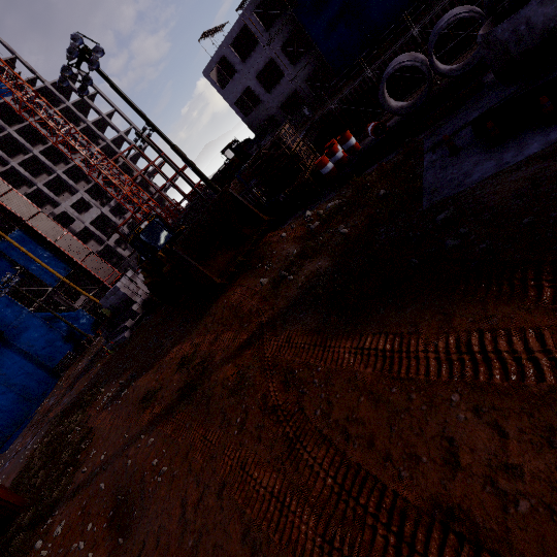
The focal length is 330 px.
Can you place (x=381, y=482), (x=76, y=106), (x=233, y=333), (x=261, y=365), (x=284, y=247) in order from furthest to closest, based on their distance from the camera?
1. (x=76, y=106)
2. (x=284, y=247)
3. (x=233, y=333)
4. (x=261, y=365)
5. (x=381, y=482)

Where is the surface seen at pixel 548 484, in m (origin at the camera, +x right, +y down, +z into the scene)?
(2.25, 1.73, 2.79)

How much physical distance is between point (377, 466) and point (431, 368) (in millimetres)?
1395

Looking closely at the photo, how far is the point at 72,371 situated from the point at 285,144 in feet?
109

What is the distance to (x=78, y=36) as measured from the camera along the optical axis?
13.7m

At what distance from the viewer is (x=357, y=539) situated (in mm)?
3445

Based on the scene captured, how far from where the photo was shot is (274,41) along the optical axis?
35.2 m

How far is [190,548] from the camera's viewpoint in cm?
500

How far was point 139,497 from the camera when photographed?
7.10 m

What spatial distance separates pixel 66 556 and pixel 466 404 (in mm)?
9896

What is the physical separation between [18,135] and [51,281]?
23.7 metres

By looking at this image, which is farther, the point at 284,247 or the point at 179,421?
the point at 284,247

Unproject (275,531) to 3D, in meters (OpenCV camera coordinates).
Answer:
(-0.04, 3.33, 4.19)

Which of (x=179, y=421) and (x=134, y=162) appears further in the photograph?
(x=134, y=162)

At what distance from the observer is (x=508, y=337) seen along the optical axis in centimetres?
393

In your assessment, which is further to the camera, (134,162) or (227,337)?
(134,162)

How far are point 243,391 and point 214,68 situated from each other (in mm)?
44668

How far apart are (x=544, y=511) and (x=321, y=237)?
8.28 metres

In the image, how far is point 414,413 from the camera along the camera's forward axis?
406 centimetres

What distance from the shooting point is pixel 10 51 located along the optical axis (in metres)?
56.4

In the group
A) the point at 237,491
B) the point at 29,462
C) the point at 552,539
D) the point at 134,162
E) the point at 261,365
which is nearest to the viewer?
the point at 552,539

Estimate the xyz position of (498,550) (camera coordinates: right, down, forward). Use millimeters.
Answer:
(1779, 2213, 2669)

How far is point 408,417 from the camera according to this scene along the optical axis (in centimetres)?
407
